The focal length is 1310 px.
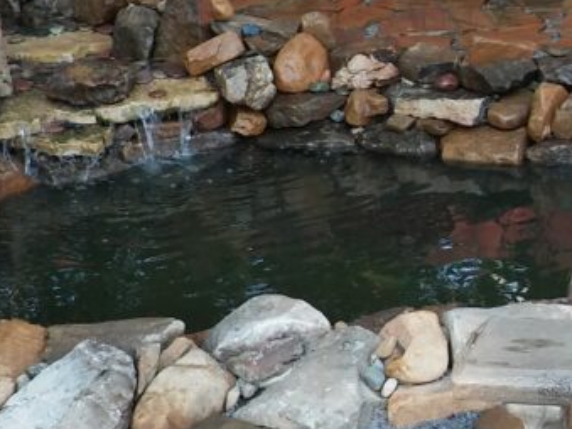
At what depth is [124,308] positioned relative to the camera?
4.01 m

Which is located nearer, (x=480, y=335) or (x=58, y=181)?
(x=480, y=335)

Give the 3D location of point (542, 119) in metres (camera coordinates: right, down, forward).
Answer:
(1.04, -0.39, 5.30)

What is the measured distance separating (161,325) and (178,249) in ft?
3.77

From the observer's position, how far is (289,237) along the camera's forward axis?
4560 millimetres

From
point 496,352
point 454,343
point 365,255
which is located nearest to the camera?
point 496,352

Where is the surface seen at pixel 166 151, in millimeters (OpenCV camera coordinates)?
(-507, -271, 5605)

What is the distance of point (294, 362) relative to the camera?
10.4 feet

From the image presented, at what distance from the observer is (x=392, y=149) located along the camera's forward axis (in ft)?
17.9

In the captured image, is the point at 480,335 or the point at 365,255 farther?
the point at 365,255

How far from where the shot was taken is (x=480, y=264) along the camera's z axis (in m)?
4.21

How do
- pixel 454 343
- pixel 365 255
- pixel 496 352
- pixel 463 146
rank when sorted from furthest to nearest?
pixel 463 146 > pixel 365 255 > pixel 454 343 > pixel 496 352

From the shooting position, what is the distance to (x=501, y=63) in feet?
17.8

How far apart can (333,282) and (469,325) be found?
112 centimetres

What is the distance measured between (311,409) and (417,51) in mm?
2958

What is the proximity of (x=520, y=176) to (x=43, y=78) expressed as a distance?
207 centimetres

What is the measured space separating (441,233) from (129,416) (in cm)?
181

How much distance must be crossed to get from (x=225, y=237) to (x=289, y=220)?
27 cm

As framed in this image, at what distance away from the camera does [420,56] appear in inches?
219

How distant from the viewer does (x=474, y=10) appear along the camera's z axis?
6218 mm

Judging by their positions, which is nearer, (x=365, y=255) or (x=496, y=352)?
(x=496, y=352)

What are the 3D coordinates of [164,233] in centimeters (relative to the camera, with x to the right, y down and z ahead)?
(-43, 7, 467)

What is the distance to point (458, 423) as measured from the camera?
9.42ft
